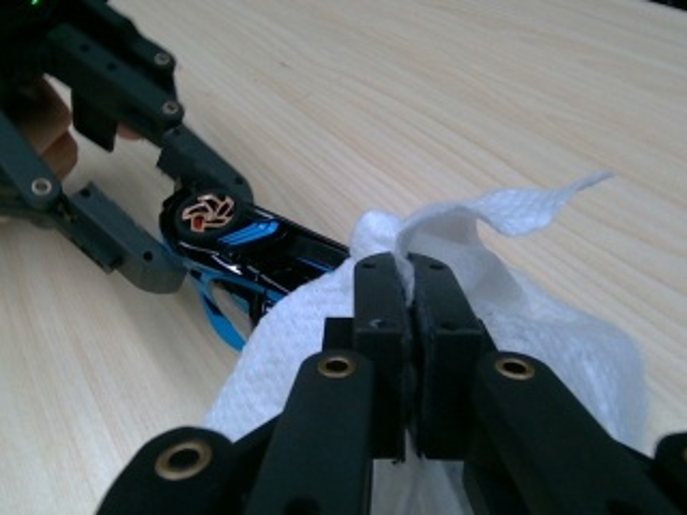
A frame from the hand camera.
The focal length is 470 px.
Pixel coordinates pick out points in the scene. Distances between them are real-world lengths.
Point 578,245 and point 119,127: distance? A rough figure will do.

20 centimetres.

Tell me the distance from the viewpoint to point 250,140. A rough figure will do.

28 centimetres.

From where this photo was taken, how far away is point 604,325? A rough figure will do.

17 centimetres.

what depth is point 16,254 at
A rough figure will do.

23 centimetres.

